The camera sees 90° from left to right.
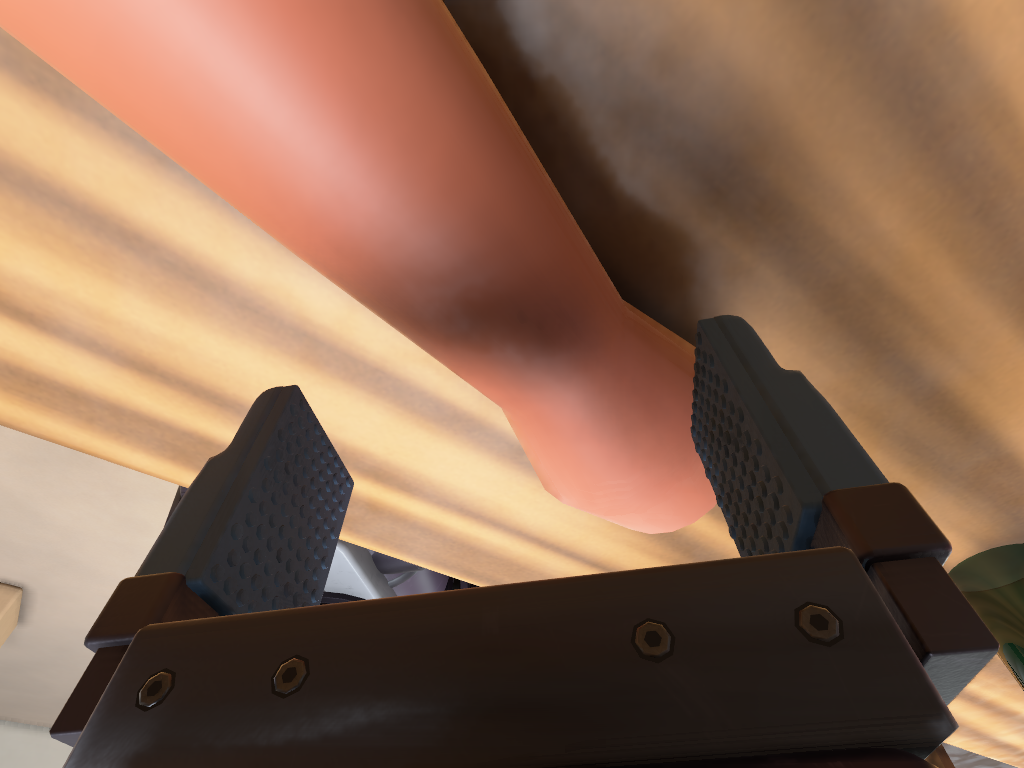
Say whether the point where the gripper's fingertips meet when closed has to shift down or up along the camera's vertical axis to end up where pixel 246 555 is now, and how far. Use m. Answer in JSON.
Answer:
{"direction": "down", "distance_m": 0.025}

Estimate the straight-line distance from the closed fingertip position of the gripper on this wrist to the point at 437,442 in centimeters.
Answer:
13.8

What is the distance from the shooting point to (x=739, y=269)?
0.204 m

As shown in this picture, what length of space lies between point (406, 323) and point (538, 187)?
50 mm

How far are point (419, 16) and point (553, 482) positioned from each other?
13.9 centimetres

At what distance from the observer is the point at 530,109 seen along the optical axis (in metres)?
0.166

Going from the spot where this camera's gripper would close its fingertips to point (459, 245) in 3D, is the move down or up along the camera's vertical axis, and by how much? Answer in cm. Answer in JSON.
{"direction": "up", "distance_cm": 4.0}

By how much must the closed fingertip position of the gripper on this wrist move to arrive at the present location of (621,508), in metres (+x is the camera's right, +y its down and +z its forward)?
(0.039, 0.036, 0.044)

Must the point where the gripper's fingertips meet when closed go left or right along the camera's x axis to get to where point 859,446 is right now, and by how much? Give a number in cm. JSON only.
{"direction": "right", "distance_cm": 5.6}

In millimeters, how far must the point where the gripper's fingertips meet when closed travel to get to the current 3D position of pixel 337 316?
115

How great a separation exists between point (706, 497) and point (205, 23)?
0.188 metres

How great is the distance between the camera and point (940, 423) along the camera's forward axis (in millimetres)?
260

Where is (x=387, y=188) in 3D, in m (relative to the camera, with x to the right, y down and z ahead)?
(-0.027, -0.042, 0.110)

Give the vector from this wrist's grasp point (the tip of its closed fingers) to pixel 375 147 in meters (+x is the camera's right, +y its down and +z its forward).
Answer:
(-0.026, -0.056, -0.026)

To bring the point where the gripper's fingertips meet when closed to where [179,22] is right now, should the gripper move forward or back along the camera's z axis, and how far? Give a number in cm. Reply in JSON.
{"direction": "back", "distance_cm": 4.3}

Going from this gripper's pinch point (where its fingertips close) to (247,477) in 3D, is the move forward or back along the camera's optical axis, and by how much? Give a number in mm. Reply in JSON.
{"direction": "back", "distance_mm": 30}

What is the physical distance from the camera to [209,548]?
0.089 meters

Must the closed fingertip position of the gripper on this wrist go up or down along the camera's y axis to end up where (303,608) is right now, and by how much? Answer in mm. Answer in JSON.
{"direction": "down", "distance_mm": 23}

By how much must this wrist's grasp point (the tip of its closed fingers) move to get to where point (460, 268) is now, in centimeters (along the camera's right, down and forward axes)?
(-1.1, -3.5, -0.7)

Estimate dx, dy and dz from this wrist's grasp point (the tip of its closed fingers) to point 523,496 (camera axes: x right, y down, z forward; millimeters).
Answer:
(8, 57, 160)
